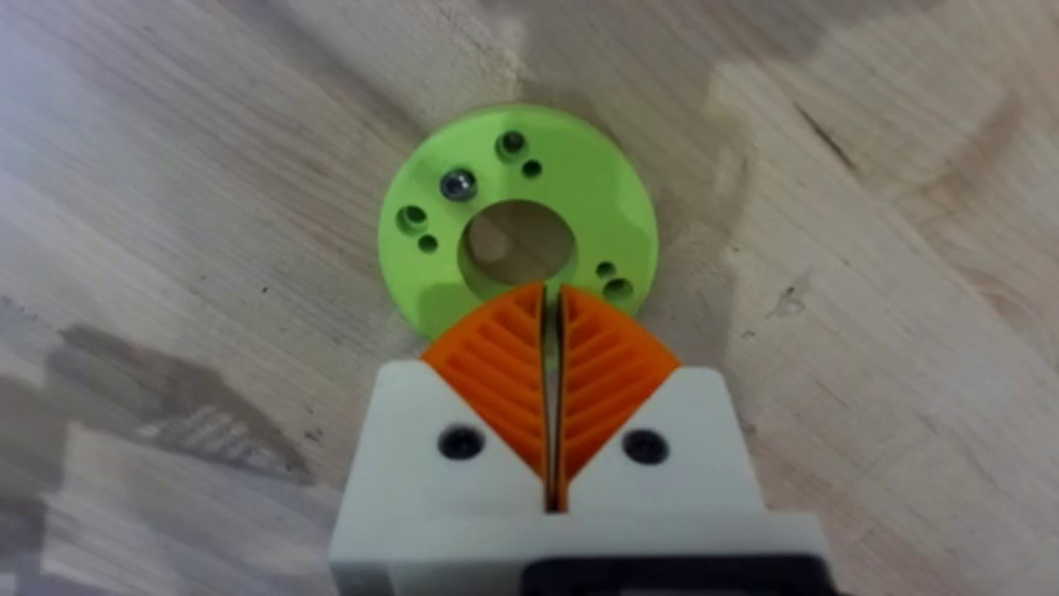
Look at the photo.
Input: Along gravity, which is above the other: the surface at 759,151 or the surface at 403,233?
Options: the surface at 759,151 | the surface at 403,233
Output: the surface at 403,233
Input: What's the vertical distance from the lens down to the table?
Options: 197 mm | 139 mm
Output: 197 mm
